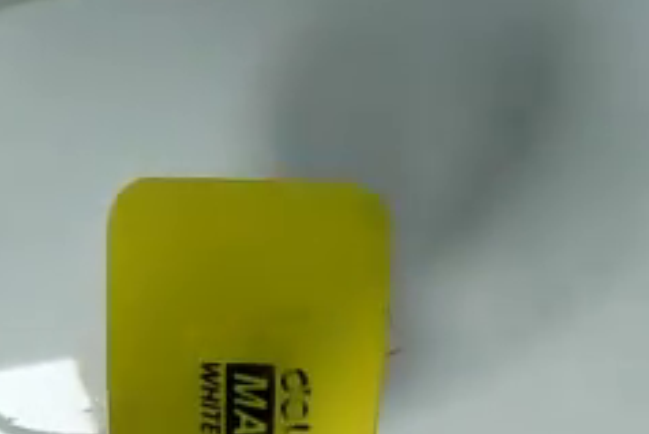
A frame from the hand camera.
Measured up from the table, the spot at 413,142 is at 0.0 cm.
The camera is 19.0 cm above the table.
